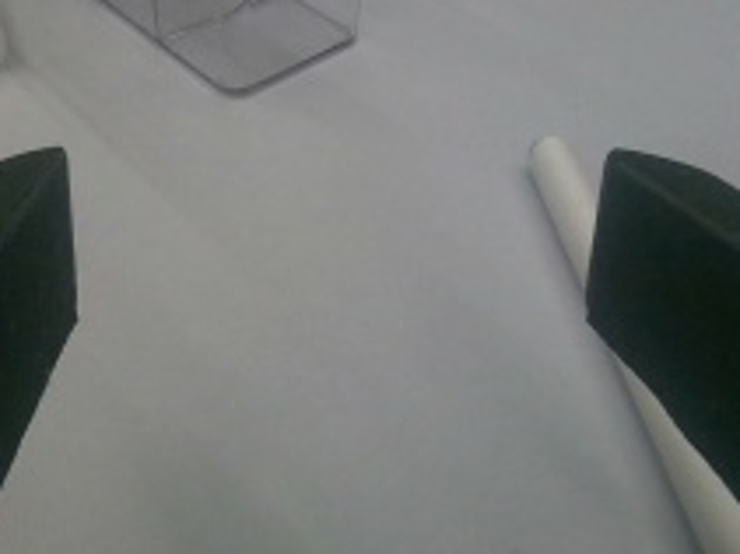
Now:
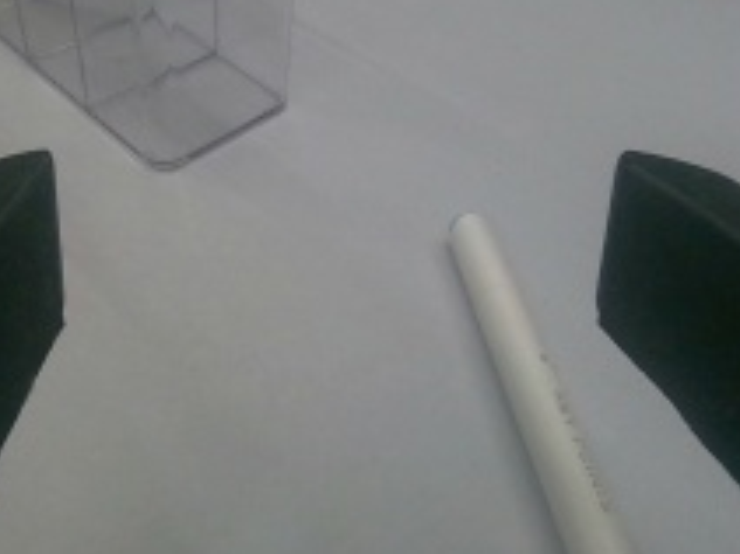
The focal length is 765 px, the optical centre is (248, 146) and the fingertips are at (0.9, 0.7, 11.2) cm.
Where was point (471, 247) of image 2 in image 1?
[553, 168]
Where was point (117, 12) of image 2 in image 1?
out of view
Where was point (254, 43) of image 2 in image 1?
out of view
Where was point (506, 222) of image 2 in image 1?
[586, 150]
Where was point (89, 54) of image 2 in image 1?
out of view
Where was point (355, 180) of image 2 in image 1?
[428, 110]
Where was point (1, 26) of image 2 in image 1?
out of view
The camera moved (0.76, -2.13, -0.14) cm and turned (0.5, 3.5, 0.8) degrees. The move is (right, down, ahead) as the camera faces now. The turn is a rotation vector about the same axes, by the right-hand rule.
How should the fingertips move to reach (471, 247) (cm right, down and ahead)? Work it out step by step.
Same point in image 1: (553, 168)
Lens distortion: small
Without the rotation = (553, 168) rotated by (-0.5, -3.5, -0.8) degrees = (500, 170)
Shift in y = 170 − 247 = -77 px
Pixels from centre = 170 − 146 = 24 px
Depth = (focal length × move down − pixels from centre × move ahead) ÷ shift = (765 × (-2.13) − 24 × (-0.14)) ÷ (-77) = (-1629.45 − (-3.36)) ÷ (-77) = -1626.09 ÷ (-77) = 21.1 cm
Right of the camera = (x − centre x) × depth ÷ focal length = (471 − 248) × 21.1 ÷ 765 = 6.2 cm
Down from the camera = (y − centre y) × depth ÷ focal length = (247 − 146) × 21.1 ÷ 765 = 2.8 cm
Offset = (right, down, depth) − fingertips = (6.2, 2.8, 21.1) − (0.9, 0.7, 11.2) = (5.3, 2.1, 9.9) cm
Would closing now pinch that exact spot? no
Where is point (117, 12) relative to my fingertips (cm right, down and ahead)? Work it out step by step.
Same point in image 1: out of view, so can't triangulate
Depth by eye ≈ 21.7 cm
Right of the camera = (x − centre x) × depth ÷ focal length = (117 − 248) × 21.7 ÷ 765 = -3.7 cm
Down from the camera = (y − centre y) × depth ÷ focal length = (12 − 146) × 21.7 ÷ 765 = -3.8 cm
Offset = (right, down, depth) − fingertips = (-3.7, -3.8, 21.7) − (0.9, 0.7, 11.2) = (-4.6, -4.5, 10.5) cm
Would closing now pinch that exact spot? no
